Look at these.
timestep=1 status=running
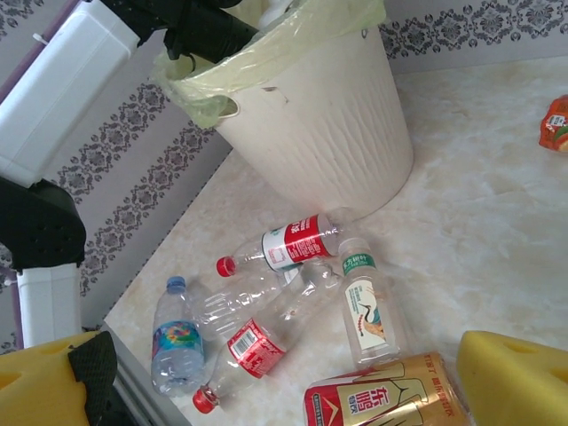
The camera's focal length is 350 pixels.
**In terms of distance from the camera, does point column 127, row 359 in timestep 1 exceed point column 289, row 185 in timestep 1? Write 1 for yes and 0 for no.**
1

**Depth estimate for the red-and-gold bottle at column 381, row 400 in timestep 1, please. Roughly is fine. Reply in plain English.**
The z-distance from the camera to the red-and-gold bottle at column 381, row 400 in timestep 1 is 305 mm.

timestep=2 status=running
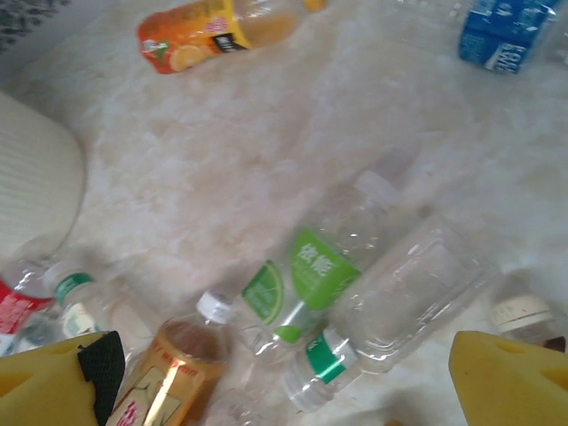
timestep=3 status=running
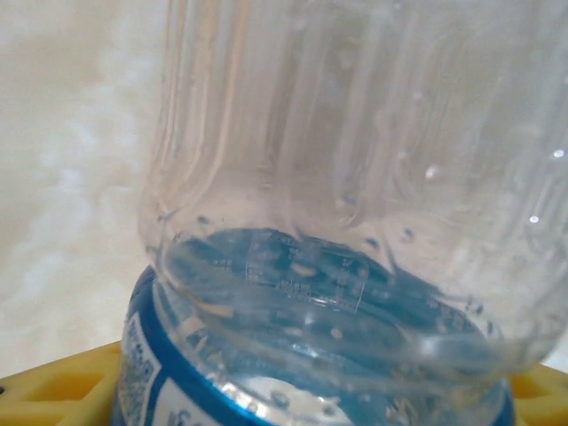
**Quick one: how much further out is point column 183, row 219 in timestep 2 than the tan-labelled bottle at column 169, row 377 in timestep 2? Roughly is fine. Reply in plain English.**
The extra depth of point column 183, row 219 in timestep 2 over the tan-labelled bottle at column 169, row 377 in timestep 2 is 109 mm.

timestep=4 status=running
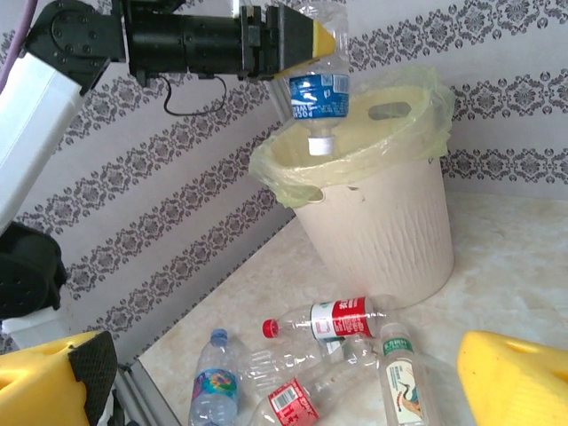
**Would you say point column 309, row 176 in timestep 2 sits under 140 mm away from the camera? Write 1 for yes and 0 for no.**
0

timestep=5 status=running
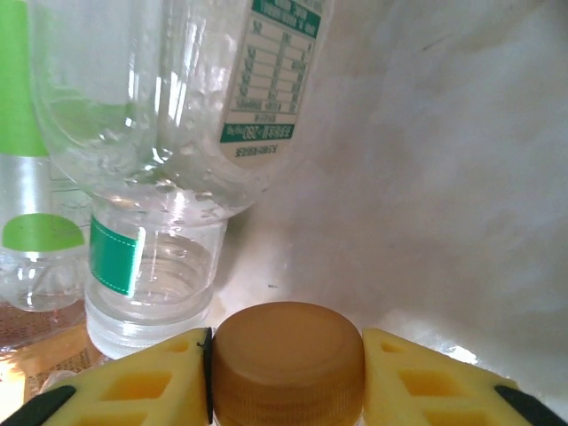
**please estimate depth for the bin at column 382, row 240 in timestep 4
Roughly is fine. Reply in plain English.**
The bin at column 382, row 240 in timestep 4 sits 494 mm from the camera.

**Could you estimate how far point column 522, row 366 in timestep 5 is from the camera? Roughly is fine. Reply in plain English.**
Point column 522, row 366 in timestep 5 is at a depth of 89 mm.

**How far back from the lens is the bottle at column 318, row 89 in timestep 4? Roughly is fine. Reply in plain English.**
The distance between the lens and the bottle at column 318, row 89 in timestep 4 is 374 mm.

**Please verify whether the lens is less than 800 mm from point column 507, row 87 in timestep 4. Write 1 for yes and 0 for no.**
1

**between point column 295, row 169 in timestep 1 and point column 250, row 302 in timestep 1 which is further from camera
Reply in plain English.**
Between point column 295, row 169 in timestep 1 and point column 250, row 302 in timestep 1, the greater distance from the camera belongs to point column 250, row 302 in timestep 1.

